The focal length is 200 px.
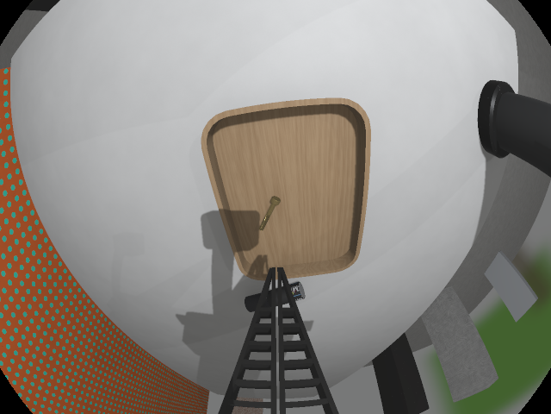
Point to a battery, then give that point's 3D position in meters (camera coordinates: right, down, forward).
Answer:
(254, 297), at (-0.025, 0.107, 0.216)

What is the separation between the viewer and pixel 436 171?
147 millimetres

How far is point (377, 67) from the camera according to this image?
10.8 centimetres

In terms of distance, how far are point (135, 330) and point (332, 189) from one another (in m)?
0.56

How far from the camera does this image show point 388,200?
0.538ft

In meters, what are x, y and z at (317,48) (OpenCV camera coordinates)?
(0.029, -0.108, 0.104)

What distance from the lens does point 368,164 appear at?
0.13 meters

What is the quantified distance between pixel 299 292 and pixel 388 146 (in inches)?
6.62

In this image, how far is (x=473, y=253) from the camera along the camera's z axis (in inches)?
52.84

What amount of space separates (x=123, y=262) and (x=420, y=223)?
37.6 centimetres

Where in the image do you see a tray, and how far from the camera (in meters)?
(294, 172), 0.148 meters

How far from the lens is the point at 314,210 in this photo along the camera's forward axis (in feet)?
0.54

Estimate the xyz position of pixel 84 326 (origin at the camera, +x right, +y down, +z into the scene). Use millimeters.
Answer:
(-514, 322, 284)

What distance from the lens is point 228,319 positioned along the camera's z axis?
267mm

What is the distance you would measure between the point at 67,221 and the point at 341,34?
1.283ft

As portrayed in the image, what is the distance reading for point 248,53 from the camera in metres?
0.11

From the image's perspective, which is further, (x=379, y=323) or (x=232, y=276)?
(x=379, y=323)

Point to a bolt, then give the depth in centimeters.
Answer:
(269, 211), 15.9 centimeters

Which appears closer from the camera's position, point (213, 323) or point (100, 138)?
point (100, 138)

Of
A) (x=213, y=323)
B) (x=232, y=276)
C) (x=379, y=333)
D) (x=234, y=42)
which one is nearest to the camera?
(x=234, y=42)
